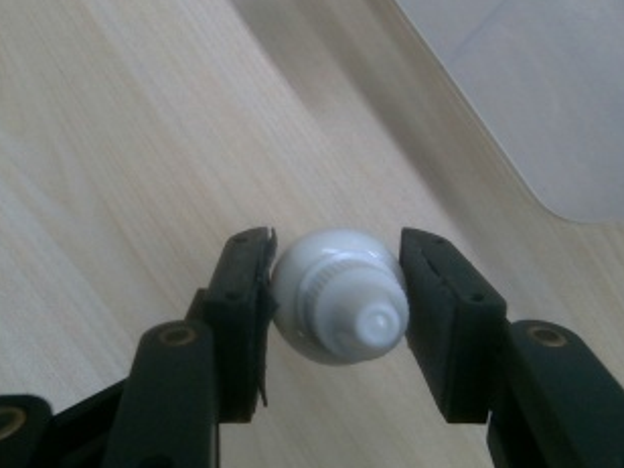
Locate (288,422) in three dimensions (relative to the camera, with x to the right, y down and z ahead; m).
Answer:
(-0.009, 0.072, 0.169)

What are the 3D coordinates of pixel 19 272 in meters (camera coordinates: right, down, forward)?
(-0.108, 0.014, 0.158)

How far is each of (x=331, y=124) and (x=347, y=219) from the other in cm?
3.8

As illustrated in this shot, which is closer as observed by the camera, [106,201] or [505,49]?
[106,201]

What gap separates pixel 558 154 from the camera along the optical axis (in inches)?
7.40

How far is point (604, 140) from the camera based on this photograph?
191mm

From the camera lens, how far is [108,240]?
6.39 inches

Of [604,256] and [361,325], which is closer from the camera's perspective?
[361,325]

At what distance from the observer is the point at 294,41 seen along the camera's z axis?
0.17 m

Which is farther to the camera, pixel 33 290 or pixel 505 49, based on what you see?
pixel 505 49

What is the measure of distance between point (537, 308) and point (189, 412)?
170 millimetres

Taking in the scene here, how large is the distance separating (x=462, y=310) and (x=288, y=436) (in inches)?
4.74

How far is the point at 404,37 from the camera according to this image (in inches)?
7.12

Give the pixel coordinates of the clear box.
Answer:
(594, 112)

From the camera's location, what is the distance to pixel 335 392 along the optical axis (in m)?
0.17

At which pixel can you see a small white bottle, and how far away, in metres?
(341, 302), 0.077 metres

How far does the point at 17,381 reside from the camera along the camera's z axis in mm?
156

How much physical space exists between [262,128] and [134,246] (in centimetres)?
6.6

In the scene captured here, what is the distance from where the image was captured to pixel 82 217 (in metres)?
0.16
